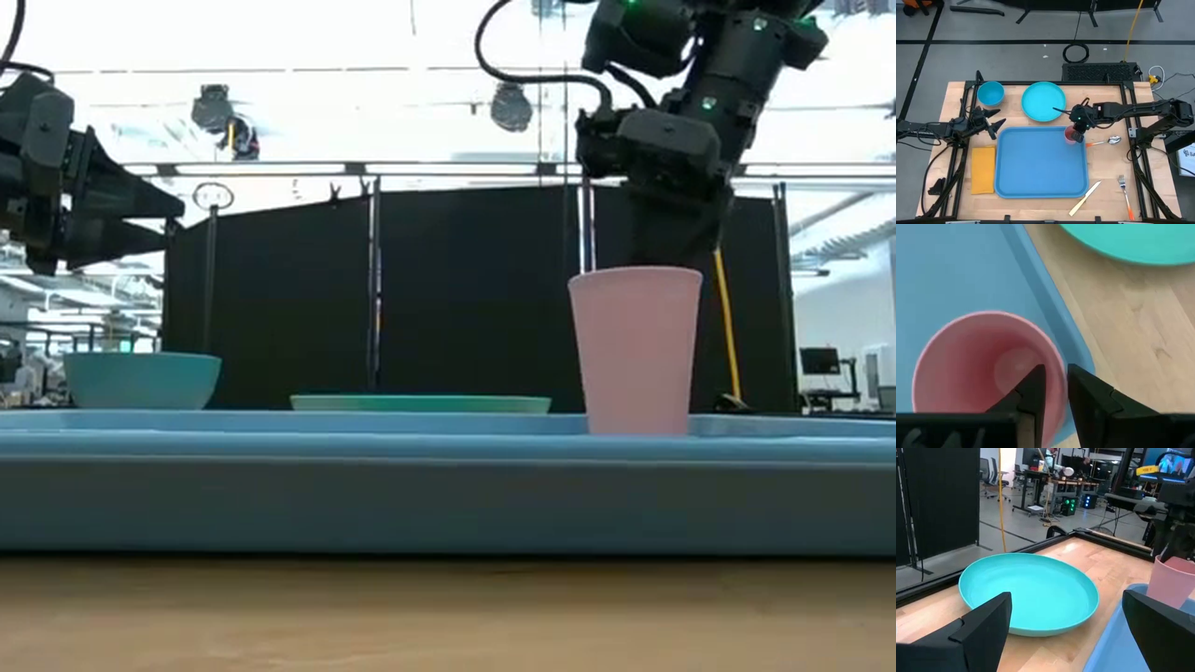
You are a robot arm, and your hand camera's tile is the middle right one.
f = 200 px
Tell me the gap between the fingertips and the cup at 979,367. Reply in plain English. About 2.9 inches straight-line.
